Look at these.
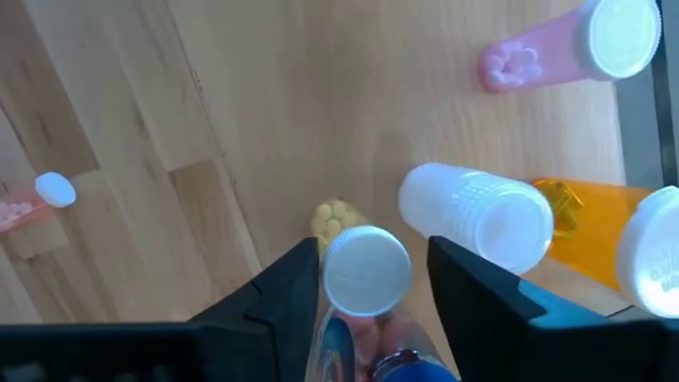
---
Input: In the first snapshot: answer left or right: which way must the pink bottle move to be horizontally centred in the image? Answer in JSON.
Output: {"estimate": "right"}
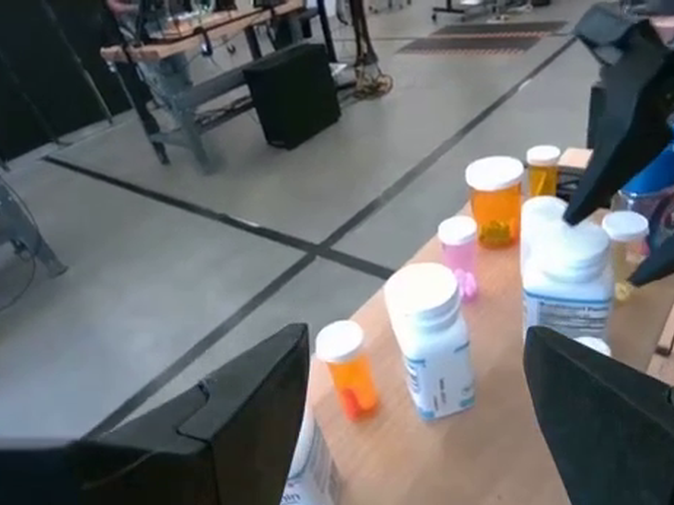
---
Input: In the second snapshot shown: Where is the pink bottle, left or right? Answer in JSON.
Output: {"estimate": "right"}
